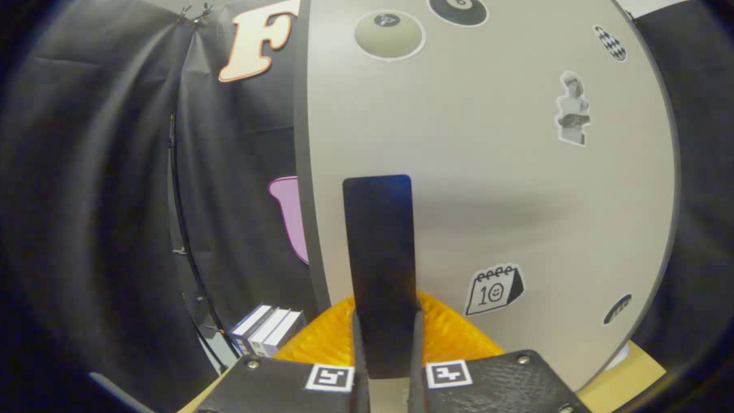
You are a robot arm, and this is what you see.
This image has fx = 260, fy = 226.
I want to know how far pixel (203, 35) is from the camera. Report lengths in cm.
60.8 centimetres

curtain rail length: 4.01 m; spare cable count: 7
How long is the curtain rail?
4.01 m

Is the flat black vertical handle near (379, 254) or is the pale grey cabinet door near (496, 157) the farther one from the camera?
The pale grey cabinet door

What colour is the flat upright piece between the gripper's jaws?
Black

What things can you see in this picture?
A pale panel with stickers, a flat black upright piece, gripper jaws with square markers, something orange, black curtains, large letter cutouts and some blue and white box-like items.

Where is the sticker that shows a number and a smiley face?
On the pale grey panel

